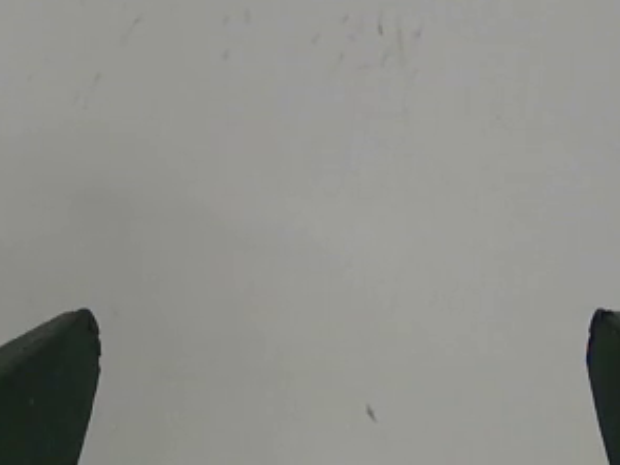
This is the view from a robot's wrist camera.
### camera to the point at (465, 99) distance pls
In centimeters, please. Round it.
42 centimetres

### camera to the point at (230, 400) distance pls
In centimeters, please. Round it.
33 centimetres

### camera to the point at (225, 55) distance pls
In centimeters, please. Round it.
40 centimetres

### camera to the point at (549, 198) distance pls
In centimeters, please. Round it.
40 centimetres

### camera to the point at (318, 346) distance pls
In centimeters, please. Round it.
35 centimetres

### camera to the point at (421, 447) distance pls
In centimeters, please. Round it.
34 centimetres

### how far apart the point at (549, 198) and the point at (421, 447)
In centimeters, please. Round it.
14 centimetres

